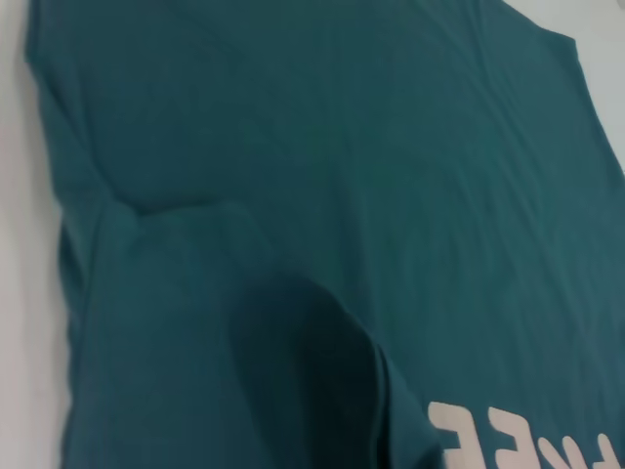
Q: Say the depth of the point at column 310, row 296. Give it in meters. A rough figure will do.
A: around 0.26 m
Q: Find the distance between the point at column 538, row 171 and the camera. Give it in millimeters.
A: around 467 mm
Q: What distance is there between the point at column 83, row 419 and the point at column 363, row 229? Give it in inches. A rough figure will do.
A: around 7 in
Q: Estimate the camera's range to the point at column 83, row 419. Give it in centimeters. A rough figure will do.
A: around 18 cm
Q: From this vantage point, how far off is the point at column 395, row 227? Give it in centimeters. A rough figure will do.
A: around 33 cm
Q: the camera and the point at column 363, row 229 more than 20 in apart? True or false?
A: false
